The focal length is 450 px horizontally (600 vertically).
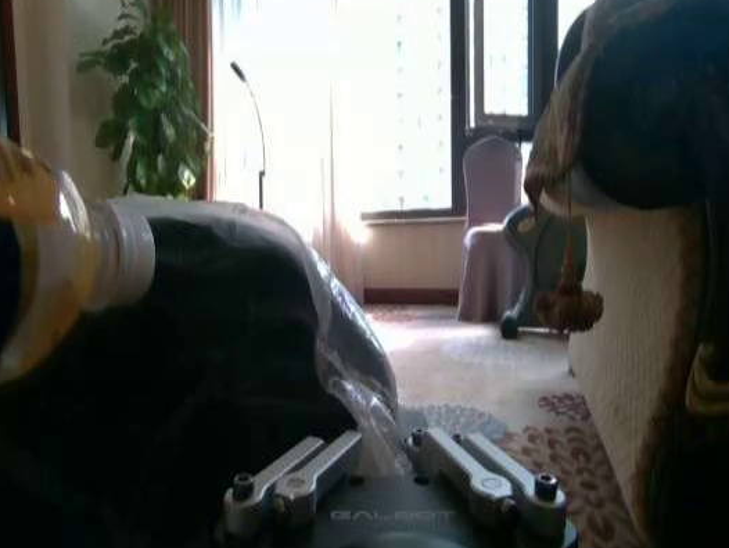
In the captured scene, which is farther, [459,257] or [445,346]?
[459,257]

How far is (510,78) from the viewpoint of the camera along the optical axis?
124.92 inches

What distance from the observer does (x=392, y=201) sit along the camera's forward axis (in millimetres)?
3493

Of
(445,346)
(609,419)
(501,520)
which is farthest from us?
(445,346)

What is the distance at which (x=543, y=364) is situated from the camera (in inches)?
70.10

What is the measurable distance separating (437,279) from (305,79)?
1.503 m

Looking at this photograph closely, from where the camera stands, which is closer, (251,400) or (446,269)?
(251,400)

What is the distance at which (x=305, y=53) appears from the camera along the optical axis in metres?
3.430

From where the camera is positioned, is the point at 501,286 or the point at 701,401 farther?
the point at 501,286

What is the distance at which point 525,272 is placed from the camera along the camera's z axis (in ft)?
7.587

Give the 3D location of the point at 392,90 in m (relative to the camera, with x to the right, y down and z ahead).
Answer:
(0.211, -1.040, 3.444)

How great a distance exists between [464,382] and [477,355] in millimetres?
336

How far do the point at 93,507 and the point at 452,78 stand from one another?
3.407m

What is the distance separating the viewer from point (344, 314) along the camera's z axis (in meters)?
0.228

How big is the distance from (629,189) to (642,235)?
0.498ft

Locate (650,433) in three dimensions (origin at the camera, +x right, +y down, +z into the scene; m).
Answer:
(0.420, 0.176, 0.669)

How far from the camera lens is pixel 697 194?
626 mm

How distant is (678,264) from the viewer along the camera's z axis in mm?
642

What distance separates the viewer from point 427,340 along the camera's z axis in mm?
2233

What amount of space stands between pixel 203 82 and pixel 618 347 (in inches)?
137.94

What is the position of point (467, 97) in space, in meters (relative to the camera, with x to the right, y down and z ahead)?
(0.743, -0.955, 3.294)

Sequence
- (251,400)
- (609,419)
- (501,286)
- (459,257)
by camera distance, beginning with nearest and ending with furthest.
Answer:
(251,400) < (609,419) < (501,286) < (459,257)

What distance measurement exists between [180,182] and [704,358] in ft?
9.775
